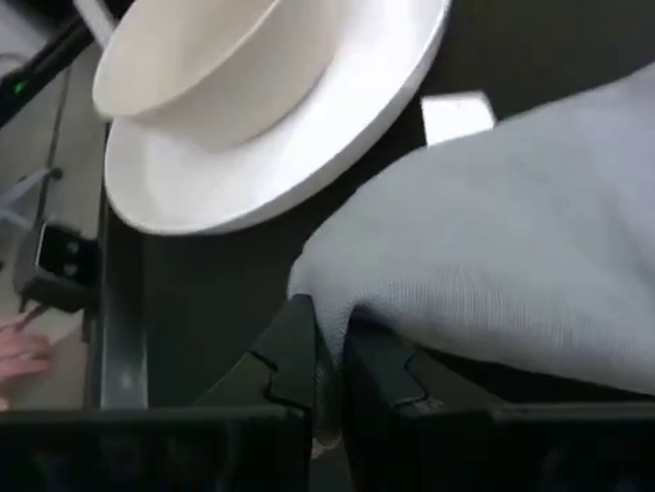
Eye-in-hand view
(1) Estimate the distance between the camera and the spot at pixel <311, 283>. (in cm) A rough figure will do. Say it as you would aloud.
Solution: Ten centimetres
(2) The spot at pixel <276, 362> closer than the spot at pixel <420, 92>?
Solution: Yes
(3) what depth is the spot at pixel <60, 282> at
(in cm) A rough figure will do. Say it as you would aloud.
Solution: Twenty-six centimetres
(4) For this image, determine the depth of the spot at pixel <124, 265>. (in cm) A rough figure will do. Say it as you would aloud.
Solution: Twenty-seven centimetres
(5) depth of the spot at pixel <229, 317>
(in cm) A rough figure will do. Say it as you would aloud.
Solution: Twenty-two centimetres
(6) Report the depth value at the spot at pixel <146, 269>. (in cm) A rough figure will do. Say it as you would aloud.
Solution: Twenty-eight centimetres
